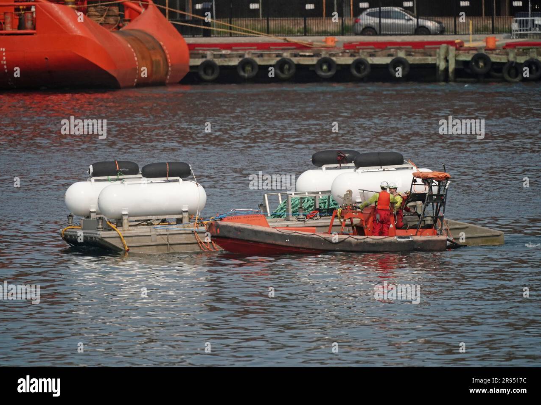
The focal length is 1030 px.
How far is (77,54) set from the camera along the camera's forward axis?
60266 mm

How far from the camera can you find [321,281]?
22.3 m

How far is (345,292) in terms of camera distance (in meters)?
21.5

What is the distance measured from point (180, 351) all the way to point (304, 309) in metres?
3.37

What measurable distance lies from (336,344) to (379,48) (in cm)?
5445

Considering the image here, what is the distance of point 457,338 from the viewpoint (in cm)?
1835

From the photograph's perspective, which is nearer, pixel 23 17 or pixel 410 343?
pixel 410 343

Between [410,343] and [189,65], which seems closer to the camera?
[410,343]

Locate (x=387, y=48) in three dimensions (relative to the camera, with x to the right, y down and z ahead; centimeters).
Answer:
(778, -1024, 6843)

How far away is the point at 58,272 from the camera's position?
23429 mm

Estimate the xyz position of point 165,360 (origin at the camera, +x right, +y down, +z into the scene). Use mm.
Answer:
(-1777, 2676, 17409)

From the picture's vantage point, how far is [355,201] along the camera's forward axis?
84.5 ft

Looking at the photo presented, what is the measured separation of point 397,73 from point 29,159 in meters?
33.8

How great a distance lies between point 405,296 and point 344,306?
4.83ft

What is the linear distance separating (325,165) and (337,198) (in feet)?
7.19

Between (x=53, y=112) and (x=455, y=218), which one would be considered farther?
(x=53, y=112)

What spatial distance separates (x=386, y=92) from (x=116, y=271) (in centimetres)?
4327

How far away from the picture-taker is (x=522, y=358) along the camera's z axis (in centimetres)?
1724

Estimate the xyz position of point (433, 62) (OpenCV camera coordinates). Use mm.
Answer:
(10788, -9313, 68235)

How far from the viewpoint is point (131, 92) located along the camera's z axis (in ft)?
215
